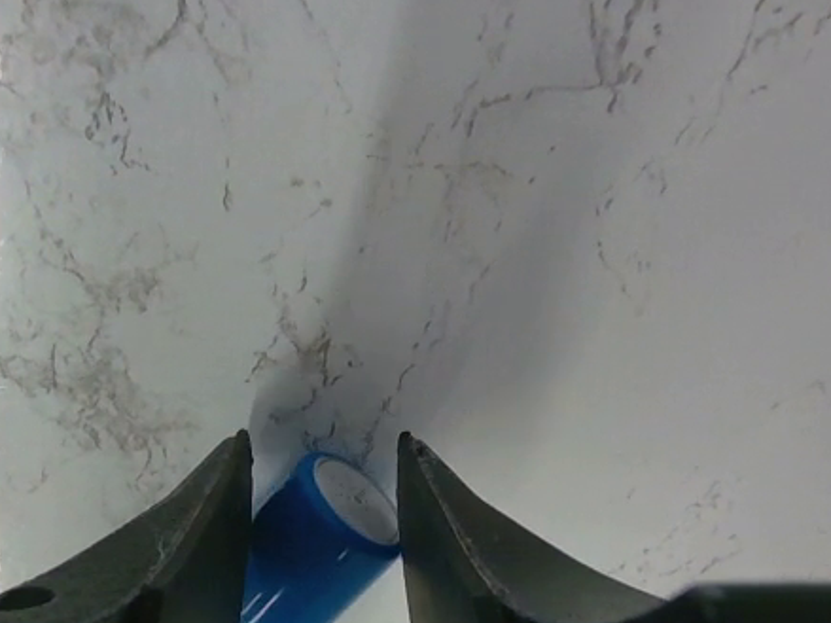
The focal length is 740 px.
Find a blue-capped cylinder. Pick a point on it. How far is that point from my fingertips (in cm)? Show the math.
Where the fingertips would meet: at (322, 457), depth ≈ 14.9 cm
Blue-capped cylinder: at (324, 536), depth ≈ 13.6 cm
Ahead = object depth − fingertip depth = 13.6 − 14.9 = -1.3 cm
Right of the fingertips ≈ 0.1 cm
Down from the fingertips ≈ 1.3 cm
Distance = √(ahead² + right² + down²) = √((-1.3)² + 0.1² + 1.3²) = 1.8 cm
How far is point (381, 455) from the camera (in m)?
0.159
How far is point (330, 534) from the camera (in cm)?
13.5
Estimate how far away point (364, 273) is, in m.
0.140
